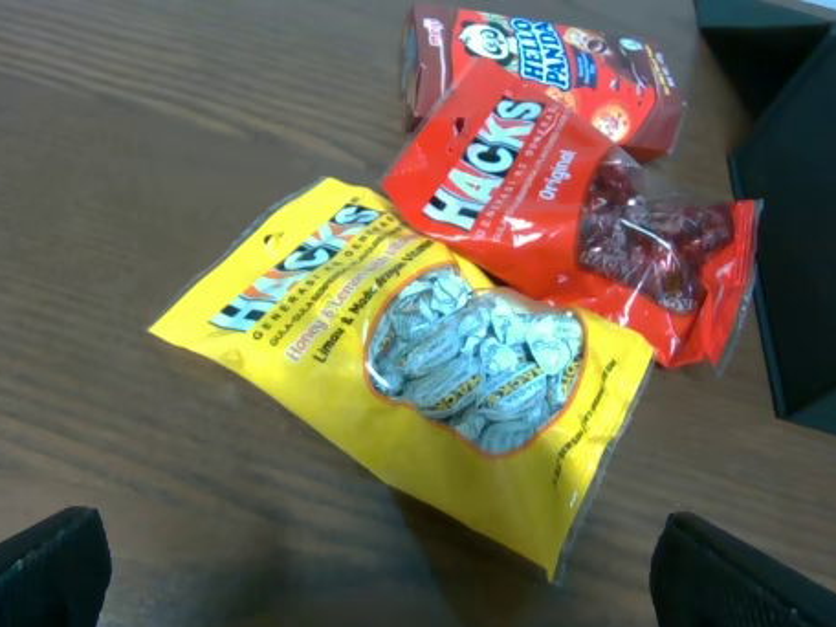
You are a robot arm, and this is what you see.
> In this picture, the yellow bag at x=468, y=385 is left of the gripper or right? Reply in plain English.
Right!
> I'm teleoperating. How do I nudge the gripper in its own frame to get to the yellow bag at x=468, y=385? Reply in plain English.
It's 3.0 cm right, 2.6 cm down and 9.1 cm forward.
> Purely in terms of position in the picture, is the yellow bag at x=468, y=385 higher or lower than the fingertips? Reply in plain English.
In the picture, the yellow bag at x=468, y=385 appears higher than the fingertips.
